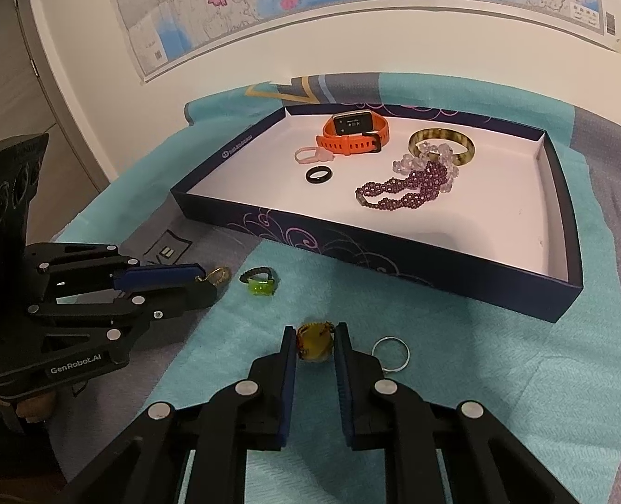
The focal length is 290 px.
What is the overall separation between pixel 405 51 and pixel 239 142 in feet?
0.777

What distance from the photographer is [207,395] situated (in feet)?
0.414

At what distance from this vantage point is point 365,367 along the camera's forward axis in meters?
0.089

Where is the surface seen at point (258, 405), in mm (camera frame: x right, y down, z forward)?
(-15, 45, 73)

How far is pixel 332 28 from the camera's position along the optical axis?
298 mm

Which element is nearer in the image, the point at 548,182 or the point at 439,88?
the point at 548,182

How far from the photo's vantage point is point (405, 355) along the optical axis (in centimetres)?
11.9

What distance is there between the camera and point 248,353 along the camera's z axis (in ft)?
0.458

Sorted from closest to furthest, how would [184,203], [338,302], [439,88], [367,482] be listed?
1. [367,482]
2. [338,302]
3. [184,203]
4. [439,88]

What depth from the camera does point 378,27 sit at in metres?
0.269

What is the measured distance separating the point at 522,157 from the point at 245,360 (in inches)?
10.98

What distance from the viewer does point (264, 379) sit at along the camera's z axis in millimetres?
84

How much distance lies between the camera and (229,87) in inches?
18.19

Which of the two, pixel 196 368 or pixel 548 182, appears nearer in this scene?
pixel 196 368

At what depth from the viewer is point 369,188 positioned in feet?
0.671

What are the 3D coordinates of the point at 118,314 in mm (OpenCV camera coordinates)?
(-91, 28, 109)

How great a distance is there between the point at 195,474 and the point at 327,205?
0.606 ft

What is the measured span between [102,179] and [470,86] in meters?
1.493

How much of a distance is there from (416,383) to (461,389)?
2.1 cm

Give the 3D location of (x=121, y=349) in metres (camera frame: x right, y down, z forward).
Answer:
(-0.083, 0.042, 0.099)

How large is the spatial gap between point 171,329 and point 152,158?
1.287 feet

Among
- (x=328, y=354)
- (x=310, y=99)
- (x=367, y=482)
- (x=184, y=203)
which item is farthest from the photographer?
(x=310, y=99)

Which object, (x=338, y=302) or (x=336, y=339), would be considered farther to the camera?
(x=338, y=302)
